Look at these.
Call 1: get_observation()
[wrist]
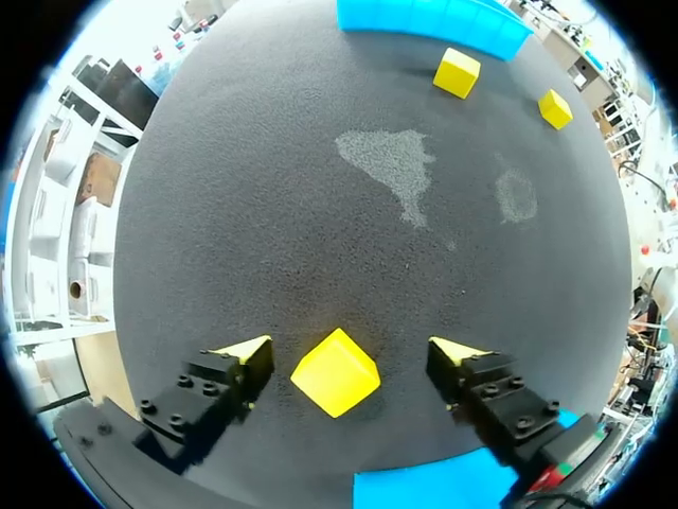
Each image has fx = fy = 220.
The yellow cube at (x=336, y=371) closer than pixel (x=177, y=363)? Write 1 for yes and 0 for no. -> 1
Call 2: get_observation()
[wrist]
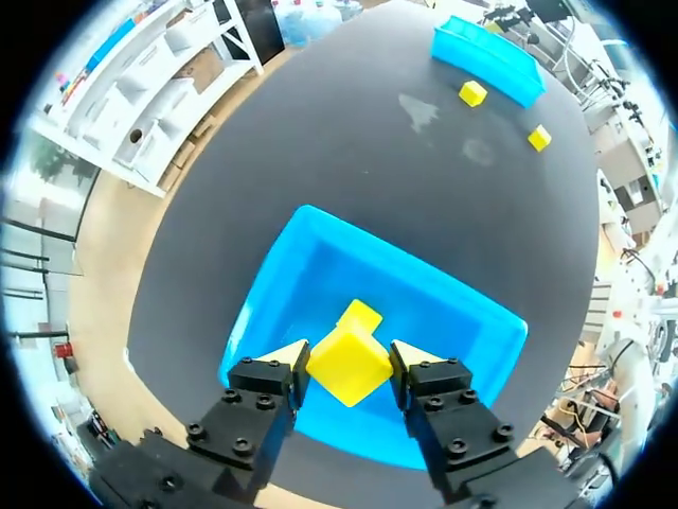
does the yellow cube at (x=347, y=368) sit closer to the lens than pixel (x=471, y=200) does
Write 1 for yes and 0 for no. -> 1
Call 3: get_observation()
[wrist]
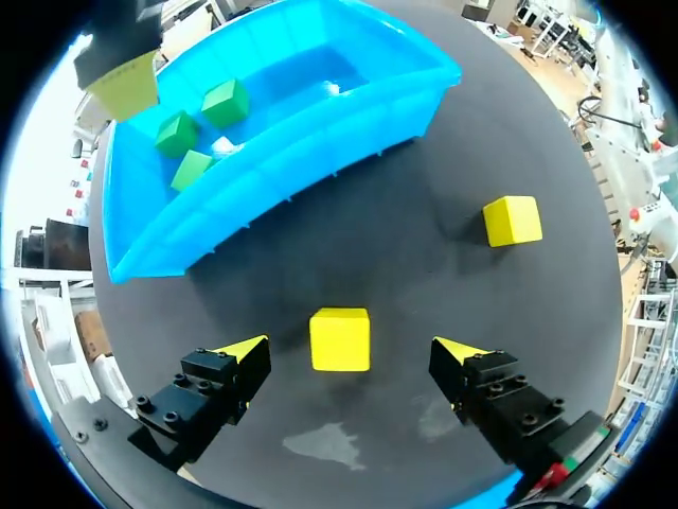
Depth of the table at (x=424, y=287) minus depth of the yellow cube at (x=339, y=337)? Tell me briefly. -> Close to 3.0 cm.
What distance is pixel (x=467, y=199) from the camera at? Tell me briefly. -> Maybe 14.2 cm.
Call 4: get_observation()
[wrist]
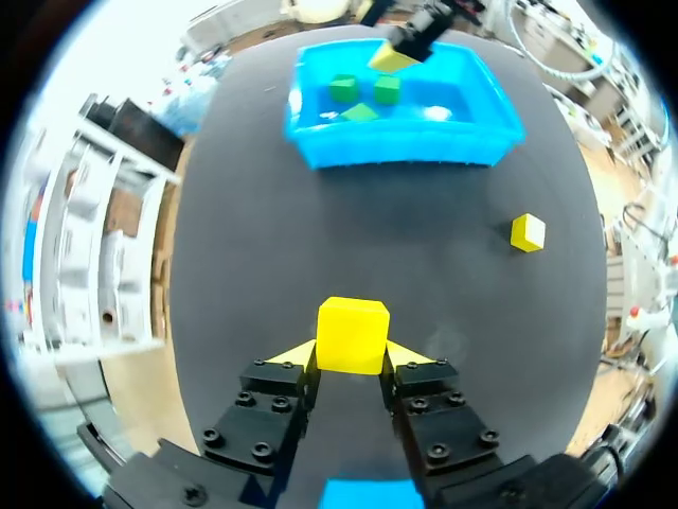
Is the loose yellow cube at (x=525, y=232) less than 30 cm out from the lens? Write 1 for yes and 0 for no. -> 1
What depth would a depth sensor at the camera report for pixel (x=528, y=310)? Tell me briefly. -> It's roughly 19.1 cm from the lens.
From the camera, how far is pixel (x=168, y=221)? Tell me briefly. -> It's roughly 108.6 cm from the lens.
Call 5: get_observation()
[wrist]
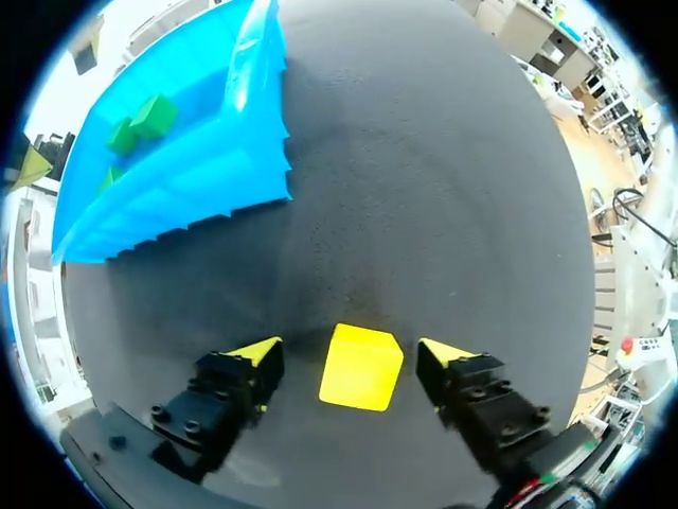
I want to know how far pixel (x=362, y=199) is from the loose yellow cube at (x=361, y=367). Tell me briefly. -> Somewhere around 8.3 cm.
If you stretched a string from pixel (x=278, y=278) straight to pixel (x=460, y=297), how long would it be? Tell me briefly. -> I'd say 10.1 cm.
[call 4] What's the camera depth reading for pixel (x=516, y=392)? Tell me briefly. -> 17.9 cm, roughly.
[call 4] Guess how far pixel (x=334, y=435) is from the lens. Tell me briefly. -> The depth is 19.8 cm.
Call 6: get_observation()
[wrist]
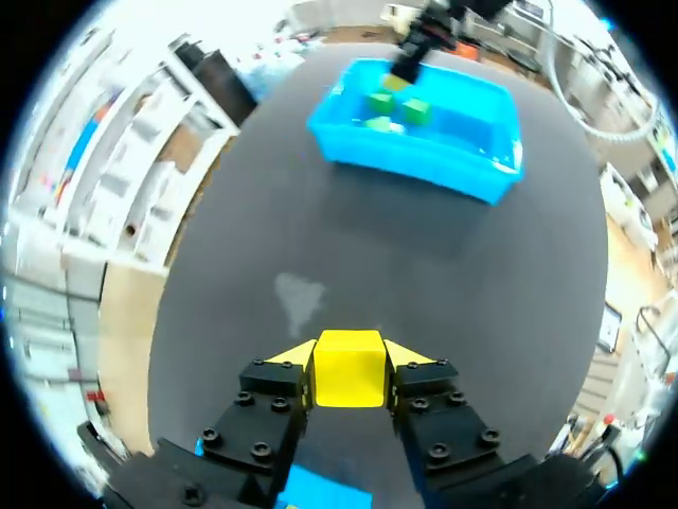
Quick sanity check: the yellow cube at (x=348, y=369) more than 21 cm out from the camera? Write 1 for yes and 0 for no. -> 0
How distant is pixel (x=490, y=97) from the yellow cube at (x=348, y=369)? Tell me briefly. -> I get 35.2 cm.
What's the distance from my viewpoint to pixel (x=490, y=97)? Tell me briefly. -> Looks like 19.9 cm.
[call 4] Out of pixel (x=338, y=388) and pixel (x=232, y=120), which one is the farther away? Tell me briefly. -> It's pixel (x=232, y=120).
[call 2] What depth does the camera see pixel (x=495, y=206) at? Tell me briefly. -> 23.2 cm or so.
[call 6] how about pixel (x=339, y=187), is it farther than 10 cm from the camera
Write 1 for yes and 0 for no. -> 1
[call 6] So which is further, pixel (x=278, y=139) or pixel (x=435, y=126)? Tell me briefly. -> Pixel (x=278, y=139) is further away.
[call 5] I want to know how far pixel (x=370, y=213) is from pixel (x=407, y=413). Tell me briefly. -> Straight line: 12.1 cm.
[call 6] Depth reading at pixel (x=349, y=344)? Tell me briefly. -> 10.1 cm, roughly.
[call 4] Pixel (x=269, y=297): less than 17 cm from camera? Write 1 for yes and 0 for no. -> 0
